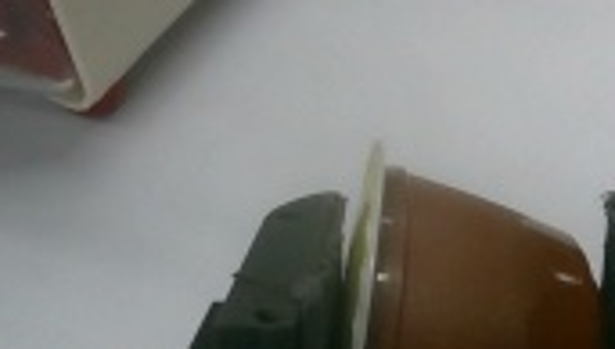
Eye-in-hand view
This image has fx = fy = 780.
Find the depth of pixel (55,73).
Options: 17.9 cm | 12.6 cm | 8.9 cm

17.9 cm

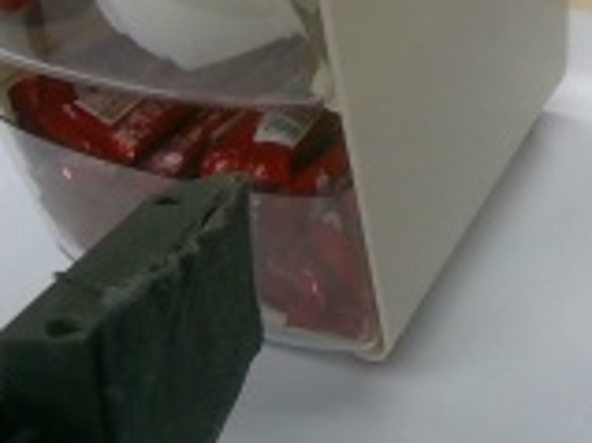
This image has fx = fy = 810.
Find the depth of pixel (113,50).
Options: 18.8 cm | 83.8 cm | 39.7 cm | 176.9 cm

18.8 cm

